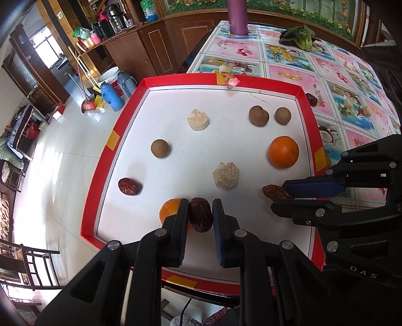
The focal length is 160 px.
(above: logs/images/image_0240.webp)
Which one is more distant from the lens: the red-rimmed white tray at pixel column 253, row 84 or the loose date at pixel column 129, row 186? From the camera's viewpoint, the farther of the red-rimmed white tray at pixel column 253, row 84 and the loose date at pixel column 129, row 186 is the red-rimmed white tray.
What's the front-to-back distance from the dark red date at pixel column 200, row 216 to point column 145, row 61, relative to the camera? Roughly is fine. Subtracting the depth of the dark red date at pixel column 200, row 216 from that of point column 145, row 61 gives 105 centimeters.
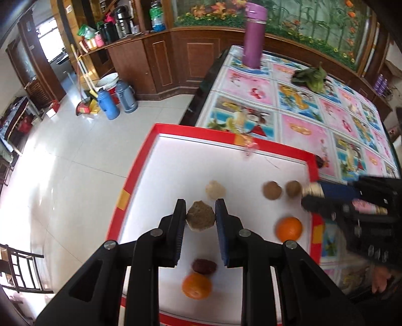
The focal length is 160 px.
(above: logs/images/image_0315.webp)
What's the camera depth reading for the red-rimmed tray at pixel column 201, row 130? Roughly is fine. The depth of the red-rimmed tray at pixel column 201, row 130 is 22 centimeters.
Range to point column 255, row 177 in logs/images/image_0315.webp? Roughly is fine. In camera coordinates, point column 255, row 177 in logs/images/image_0315.webp has a depth of 21 centimeters.
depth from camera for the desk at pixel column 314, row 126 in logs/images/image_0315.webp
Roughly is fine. Seen from the camera, the desk at pixel column 314, row 126 in logs/images/image_0315.webp lies at a depth of 27 centimeters.
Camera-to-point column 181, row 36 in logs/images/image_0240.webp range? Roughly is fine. The distance between the lens and point column 181, row 36 in logs/images/image_0240.webp is 101 centimeters.
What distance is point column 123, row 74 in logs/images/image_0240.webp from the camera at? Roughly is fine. The distance between the camera and point column 123, row 74 in logs/images/image_0240.webp comes out to 118 centimeters.
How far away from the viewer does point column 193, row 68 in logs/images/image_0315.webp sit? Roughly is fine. Relative to the camera, point column 193, row 68 in logs/images/image_0315.webp sits at a depth of 124 centimeters.
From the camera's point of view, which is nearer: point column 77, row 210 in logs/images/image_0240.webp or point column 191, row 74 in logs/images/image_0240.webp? In the comparison between point column 77, row 210 in logs/images/image_0240.webp and point column 191, row 74 in logs/images/image_0240.webp, the closer to the camera is point column 191, row 74 in logs/images/image_0240.webp.
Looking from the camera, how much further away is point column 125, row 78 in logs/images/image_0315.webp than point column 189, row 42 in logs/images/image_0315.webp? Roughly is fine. Relative to the camera, point column 125, row 78 in logs/images/image_0315.webp is deeper than point column 189, row 42 in logs/images/image_0315.webp by 27 centimeters.
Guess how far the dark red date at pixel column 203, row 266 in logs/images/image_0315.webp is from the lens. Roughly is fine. The dark red date at pixel column 203, row 266 in logs/images/image_0315.webp sits 14 centimeters from the camera.
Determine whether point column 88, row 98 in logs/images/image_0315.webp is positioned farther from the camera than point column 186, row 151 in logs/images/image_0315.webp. yes
